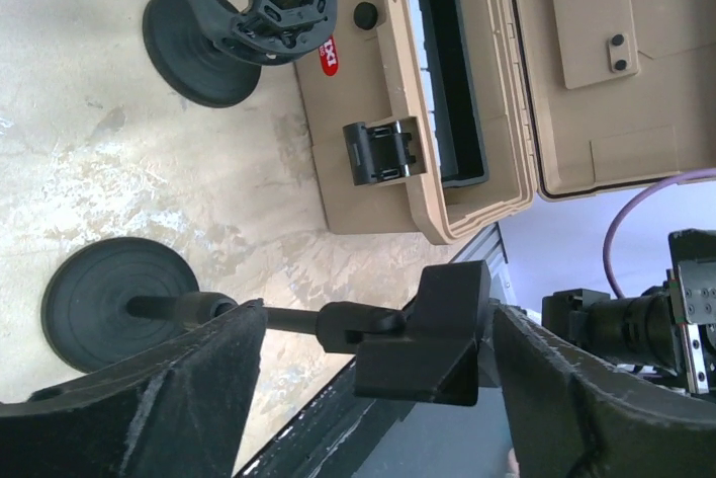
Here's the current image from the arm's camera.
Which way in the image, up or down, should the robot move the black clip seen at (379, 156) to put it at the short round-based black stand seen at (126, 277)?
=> Down
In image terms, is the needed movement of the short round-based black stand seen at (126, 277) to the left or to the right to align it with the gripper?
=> Right
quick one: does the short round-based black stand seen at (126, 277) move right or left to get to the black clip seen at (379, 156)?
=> Right
